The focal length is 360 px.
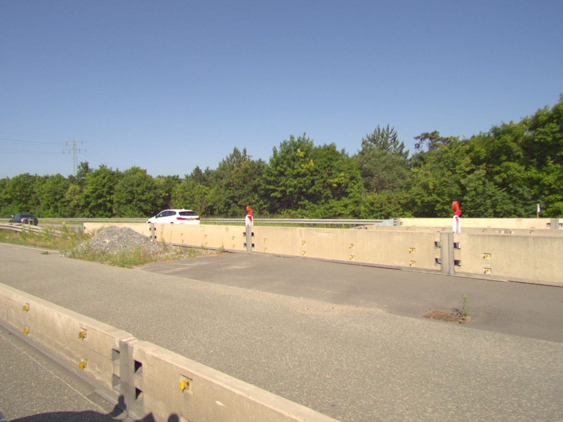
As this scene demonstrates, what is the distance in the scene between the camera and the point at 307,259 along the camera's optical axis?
9919 mm

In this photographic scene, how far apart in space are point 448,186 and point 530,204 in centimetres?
505

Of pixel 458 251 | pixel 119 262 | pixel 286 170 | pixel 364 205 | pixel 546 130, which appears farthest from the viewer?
pixel 286 170

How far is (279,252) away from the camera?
1070cm

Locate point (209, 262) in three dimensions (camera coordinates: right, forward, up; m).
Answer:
(-2.06, 10.18, -1.42)

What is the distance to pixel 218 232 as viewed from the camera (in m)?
12.5

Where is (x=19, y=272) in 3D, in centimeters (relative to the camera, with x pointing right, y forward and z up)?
(-687, 903, -156)

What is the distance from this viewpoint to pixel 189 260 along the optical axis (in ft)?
34.4

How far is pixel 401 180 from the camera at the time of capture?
111 ft

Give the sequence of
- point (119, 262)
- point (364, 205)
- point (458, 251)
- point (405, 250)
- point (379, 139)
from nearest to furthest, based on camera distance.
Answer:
point (458, 251), point (405, 250), point (119, 262), point (364, 205), point (379, 139)

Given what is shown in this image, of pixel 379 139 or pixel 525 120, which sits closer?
pixel 525 120

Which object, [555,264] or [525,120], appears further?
[525,120]

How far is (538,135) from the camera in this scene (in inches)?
980

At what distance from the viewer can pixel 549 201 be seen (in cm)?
2461

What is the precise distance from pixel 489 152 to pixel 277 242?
21.9 meters

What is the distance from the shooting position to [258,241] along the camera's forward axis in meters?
11.3

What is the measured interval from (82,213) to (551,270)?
62.1m

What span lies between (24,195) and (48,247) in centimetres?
7189

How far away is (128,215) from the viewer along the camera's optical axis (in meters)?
48.1

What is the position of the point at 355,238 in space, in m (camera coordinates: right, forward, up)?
(1.80, 9.07, -0.67)

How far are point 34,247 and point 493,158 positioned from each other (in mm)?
29060

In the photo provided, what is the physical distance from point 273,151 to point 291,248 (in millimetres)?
24727

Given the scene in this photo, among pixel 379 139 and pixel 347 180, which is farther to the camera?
pixel 379 139
